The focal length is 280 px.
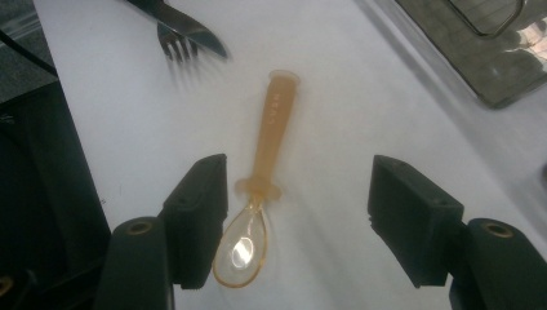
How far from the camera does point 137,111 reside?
7.63 inches

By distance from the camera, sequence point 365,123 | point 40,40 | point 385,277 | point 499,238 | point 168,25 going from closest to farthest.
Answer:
point 499,238
point 385,277
point 365,123
point 168,25
point 40,40

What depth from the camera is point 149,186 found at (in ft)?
0.582

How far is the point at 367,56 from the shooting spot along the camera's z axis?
7.69 inches

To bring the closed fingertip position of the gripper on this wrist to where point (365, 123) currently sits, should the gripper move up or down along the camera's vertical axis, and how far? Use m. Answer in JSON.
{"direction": "up", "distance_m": 0.027}

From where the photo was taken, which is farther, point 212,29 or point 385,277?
point 212,29

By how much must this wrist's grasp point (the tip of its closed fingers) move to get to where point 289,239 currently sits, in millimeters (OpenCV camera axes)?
(1, 43, 51)

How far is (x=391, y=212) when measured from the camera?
86 mm

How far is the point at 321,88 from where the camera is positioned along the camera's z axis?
0.624 ft

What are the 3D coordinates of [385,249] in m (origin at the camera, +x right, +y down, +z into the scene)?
(0.063, 0.054, 0.158)

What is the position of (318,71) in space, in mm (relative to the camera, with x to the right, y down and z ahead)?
(31, -58, 194)

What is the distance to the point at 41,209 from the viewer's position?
224 millimetres

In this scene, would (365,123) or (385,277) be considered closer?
(385,277)

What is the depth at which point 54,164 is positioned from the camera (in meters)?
0.238

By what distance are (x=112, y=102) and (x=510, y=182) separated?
0.261 metres

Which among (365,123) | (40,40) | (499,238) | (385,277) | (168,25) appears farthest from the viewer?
(40,40)

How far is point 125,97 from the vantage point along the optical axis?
0.198 metres

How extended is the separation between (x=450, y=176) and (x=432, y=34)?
3.81 inches

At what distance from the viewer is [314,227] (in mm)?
164

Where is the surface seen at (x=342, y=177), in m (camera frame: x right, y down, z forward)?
(0.042, 0.014, 0.172)

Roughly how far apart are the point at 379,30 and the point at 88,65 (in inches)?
8.52

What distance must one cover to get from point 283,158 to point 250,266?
6.7 cm

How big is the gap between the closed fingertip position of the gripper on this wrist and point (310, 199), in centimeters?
6.2

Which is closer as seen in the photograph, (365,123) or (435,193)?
(435,193)

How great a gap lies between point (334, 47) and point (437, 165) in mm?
105

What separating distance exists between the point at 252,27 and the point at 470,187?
0.592ft

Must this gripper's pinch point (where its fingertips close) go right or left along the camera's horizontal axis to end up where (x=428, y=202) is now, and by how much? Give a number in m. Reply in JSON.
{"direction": "right", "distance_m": 0.030}
